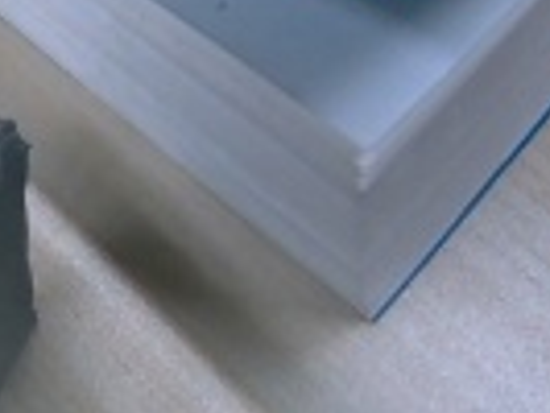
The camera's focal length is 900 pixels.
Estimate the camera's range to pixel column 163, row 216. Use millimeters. I'd estimate 110 mm.
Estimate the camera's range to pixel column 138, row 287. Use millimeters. I'd estimate 107 mm.
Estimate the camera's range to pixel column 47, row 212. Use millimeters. I'd estimate 111 mm.
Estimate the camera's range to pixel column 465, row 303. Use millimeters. I'd estimate 105 mm.
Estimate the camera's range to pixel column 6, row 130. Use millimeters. I'd estimate 87 mm.
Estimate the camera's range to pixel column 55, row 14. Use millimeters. I'd estimate 105 mm.
